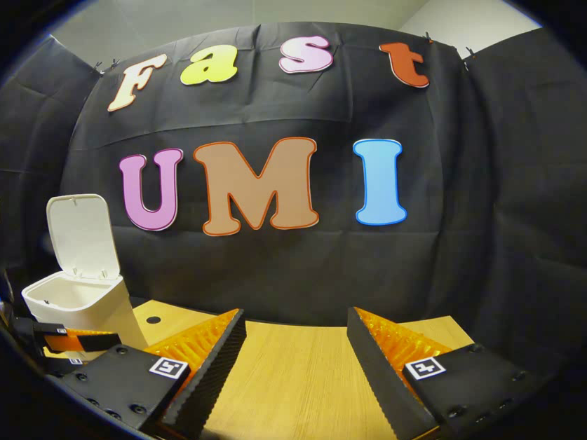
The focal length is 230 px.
### In terms of distance to the camera, which is greater: the point at x=306, y=361 or the point at x=429, y=205? Use a full sentence.
When the point at x=306, y=361 and the point at x=429, y=205 are compared by camera distance, the farther is the point at x=429, y=205.

### Estimate the distance from the camera to the point at x=441, y=336. Use a full sentence.
The depth at the point at x=441, y=336 is 493 mm.

### Say the depth of the point at x=192, y=240. Use a full sentence.
In this image, the depth of the point at x=192, y=240 is roughly 706 mm.

### Need depth of the point at x=186, y=97 from the camera. Use a full sentence.
The point at x=186, y=97 appears at a camera distance of 667 mm.

### I need to know: is the point at x=275, y=95 over 400 mm from the camera? True or false?
true

### Can you tell how far the point at x=362, y=214 is from the camera? Use a full sentence.
The point at x=362, y=214 appears at a camera distance of 655 mm.

